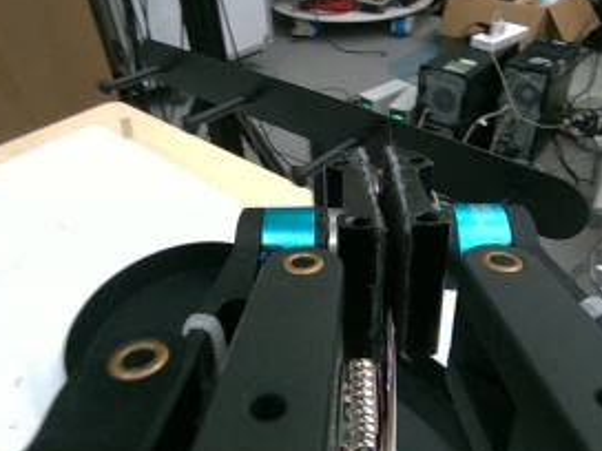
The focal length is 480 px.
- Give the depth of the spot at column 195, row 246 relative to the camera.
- 38.5 centimeters
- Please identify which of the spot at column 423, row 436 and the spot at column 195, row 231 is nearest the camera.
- the spot at column 423, row 436
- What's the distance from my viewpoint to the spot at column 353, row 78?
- 220.9 centimeters
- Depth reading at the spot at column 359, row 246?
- 8.7 centimeters
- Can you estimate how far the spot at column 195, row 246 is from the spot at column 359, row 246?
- 31.2 centimeters
